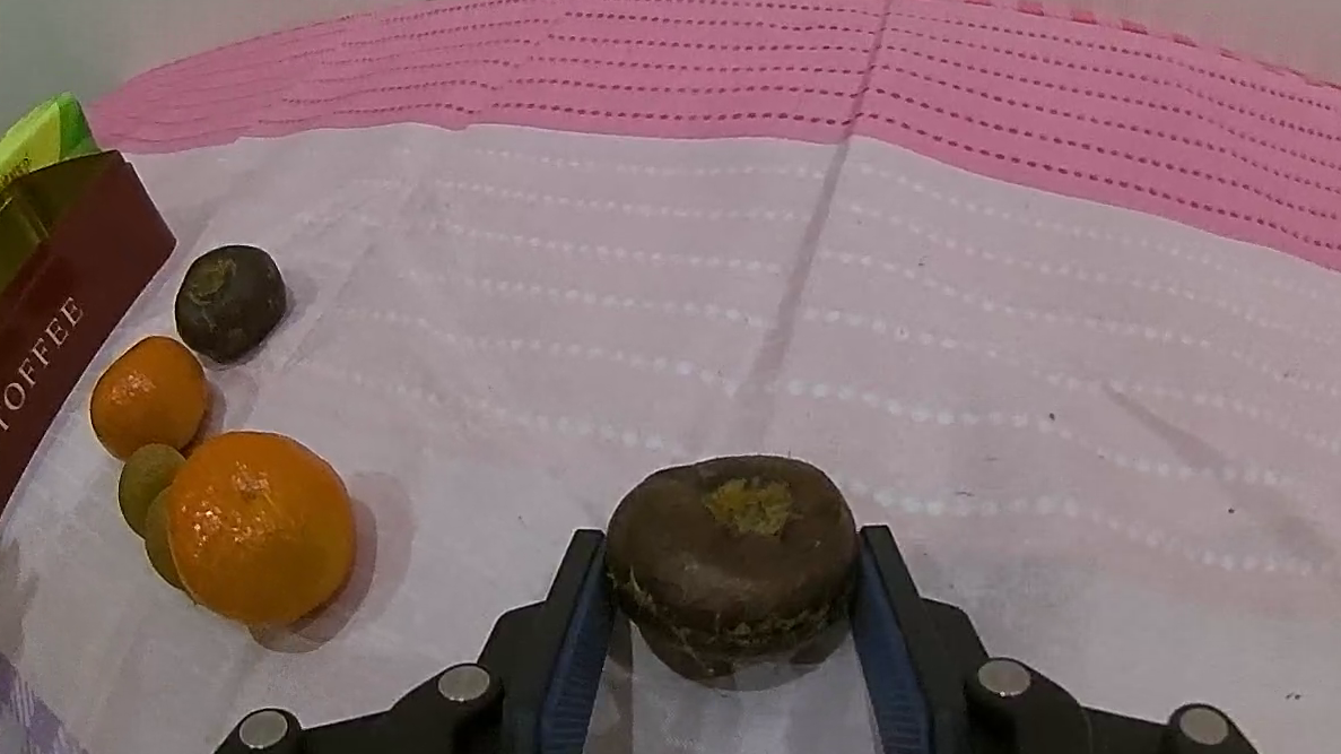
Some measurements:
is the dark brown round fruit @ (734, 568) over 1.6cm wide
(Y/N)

Y

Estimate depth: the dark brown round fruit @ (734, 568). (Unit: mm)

About 99mm from the camera.

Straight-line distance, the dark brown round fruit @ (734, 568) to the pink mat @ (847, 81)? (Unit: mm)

I'd say 198mm.

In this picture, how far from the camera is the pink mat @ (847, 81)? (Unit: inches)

Around 9.3in.

